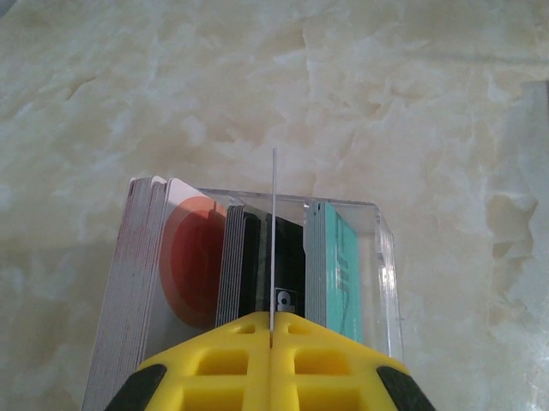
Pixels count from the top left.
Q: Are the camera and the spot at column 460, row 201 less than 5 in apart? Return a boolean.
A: False
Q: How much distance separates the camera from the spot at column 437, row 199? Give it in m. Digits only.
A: 0.201
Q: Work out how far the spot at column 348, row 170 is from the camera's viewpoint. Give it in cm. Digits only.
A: 21.3
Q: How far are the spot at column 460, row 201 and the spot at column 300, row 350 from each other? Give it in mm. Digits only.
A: 171
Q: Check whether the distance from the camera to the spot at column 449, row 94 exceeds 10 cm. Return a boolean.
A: True
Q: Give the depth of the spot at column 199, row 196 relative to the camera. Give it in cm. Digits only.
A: 14.0
